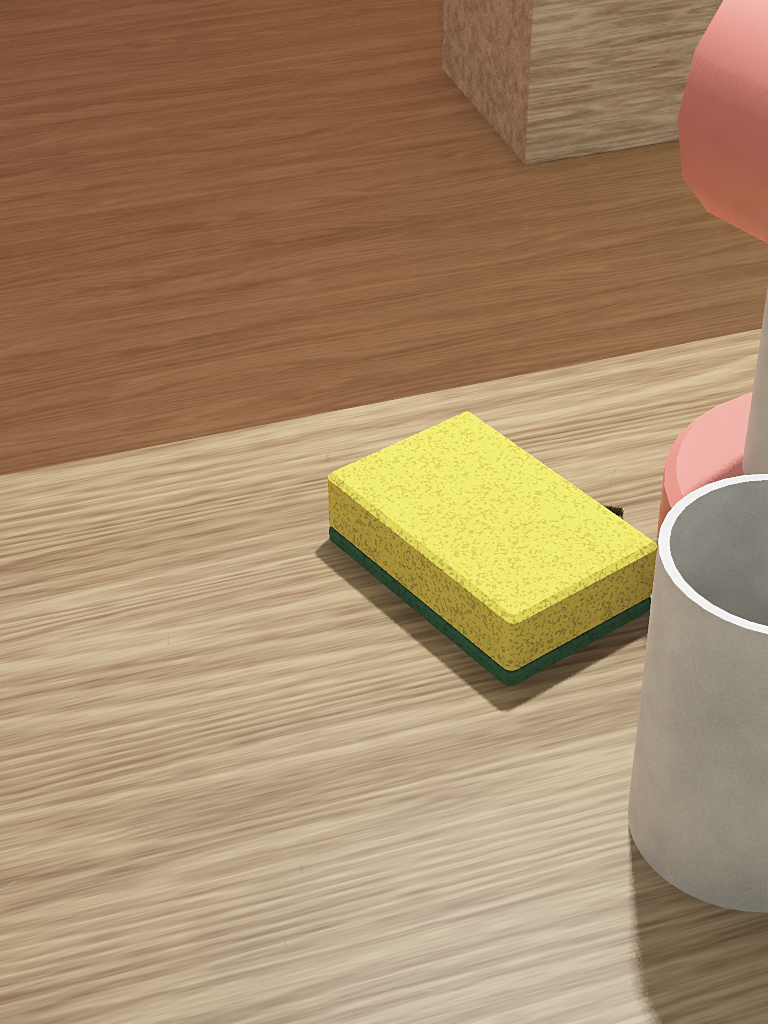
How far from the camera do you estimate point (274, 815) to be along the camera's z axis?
581 mm

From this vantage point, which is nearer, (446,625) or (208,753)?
(208,753)

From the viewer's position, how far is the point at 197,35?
9.818 feet

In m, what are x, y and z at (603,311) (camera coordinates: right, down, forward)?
(0.274, -0.250, 2.325)

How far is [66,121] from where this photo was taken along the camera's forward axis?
2.75 metres

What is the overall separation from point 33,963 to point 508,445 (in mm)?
260

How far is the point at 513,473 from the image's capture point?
0.67 metres

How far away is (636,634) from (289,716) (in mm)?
126

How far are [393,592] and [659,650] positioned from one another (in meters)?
0.16

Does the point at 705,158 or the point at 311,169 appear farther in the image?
the point at 311,169

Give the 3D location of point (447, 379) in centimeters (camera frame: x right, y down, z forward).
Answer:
(7.5, -15.7, 220.4)

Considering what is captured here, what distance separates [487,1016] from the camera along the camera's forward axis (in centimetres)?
52.1

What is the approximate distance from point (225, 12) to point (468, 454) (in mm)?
2533

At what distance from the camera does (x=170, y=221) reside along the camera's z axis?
2508 mm

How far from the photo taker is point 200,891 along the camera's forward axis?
1.827 feet

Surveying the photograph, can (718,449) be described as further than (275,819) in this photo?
Yes

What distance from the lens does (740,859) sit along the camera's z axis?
538 mm

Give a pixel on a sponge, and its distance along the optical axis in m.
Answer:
(491, 546), 0.638 m
